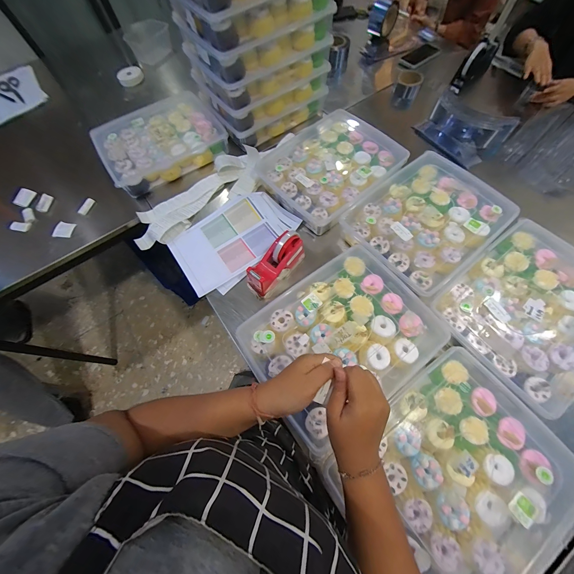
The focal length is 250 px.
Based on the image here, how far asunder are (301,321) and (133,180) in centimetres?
64.0

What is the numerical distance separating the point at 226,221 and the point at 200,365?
2.901 ft

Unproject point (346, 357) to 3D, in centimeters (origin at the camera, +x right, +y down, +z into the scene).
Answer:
(11.9, 14.3, 49.7)

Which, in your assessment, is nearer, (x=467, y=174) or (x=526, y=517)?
(x=526, y=517)

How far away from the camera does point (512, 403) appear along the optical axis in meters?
0.468

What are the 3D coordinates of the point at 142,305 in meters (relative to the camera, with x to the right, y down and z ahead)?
(-0.820, 0.106, 1.401)

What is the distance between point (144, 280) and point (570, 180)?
183.0cm

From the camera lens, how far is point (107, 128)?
796mm

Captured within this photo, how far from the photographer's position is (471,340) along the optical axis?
0.511 m

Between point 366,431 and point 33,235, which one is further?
point 33,235

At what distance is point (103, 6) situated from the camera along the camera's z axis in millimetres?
1765

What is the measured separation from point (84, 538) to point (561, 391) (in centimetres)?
69.8

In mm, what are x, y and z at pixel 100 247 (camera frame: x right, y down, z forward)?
(-544, -116, 718)

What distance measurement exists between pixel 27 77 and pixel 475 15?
2.003 m

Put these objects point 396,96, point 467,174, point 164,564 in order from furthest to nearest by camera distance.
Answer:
1. point 396,96
2. point 467,174
3. point 164,564

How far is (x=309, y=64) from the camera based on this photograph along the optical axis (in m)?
0.734

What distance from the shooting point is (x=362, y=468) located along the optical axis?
0.269 meters

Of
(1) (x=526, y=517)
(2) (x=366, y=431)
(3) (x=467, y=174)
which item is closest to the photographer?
(2) (x=366, y=431)

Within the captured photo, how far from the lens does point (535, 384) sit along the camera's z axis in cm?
46.6

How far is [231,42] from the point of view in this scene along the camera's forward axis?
588 mm

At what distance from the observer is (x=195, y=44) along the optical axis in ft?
2.141

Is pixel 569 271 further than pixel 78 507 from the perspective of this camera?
Yes

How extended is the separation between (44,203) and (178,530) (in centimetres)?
97.2
